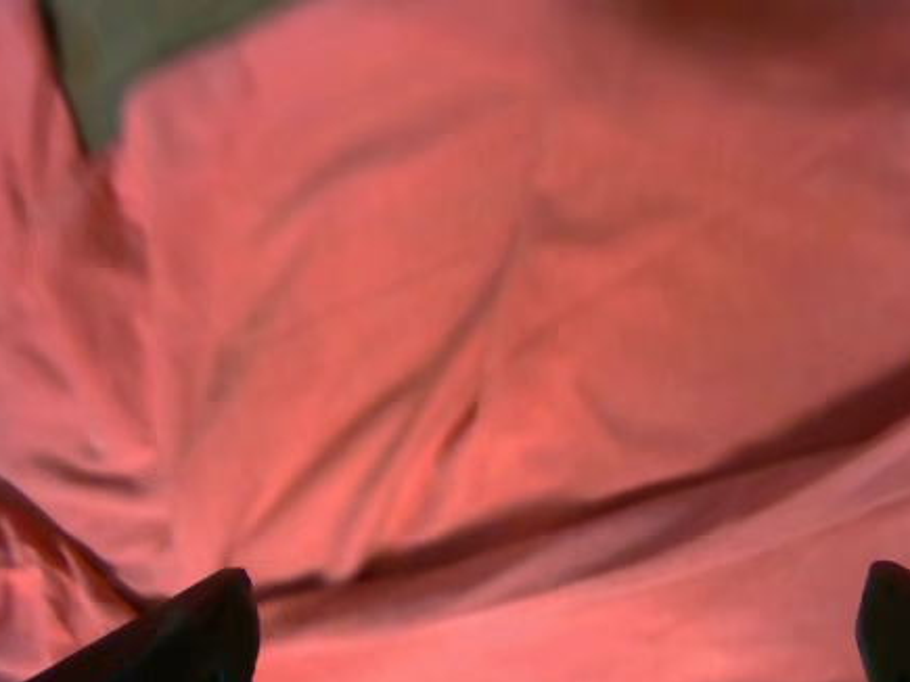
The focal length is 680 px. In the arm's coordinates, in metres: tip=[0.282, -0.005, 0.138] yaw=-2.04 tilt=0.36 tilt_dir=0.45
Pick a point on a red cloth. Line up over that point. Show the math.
Red cloth: at (551, 321)
Going straight down, the gripper lands at: (678, 387)
Gap right in the picture ≈ -0.045 m
Gap up in the picture ≈ 0.021 m
Picture right, in the arm's axes = (cos(yaw), sin(yaw)) = (cos(-2.04), sin(-2.04)) = (-0.452, -0.892)
Picture up, in the arm's axes = (-sin(yaw), cos(yaw)) = (0.892, -0.452)
Move = gap right × picture right + gap up × picture up = -0.045 × (-0.452, -0.892) + 0.021 × (0.892, -0.452) = (0.039, 0.031) m
Target = tip + move = (0.282, -0.005) + (0.039, 0.031) = (0.321, 0.026) m
Distance to move = √(0.039² + 0.031²) = 0.050 m
Lined up to begin with (within 0.02 m)? 0.050 ≥ 0.02, so no
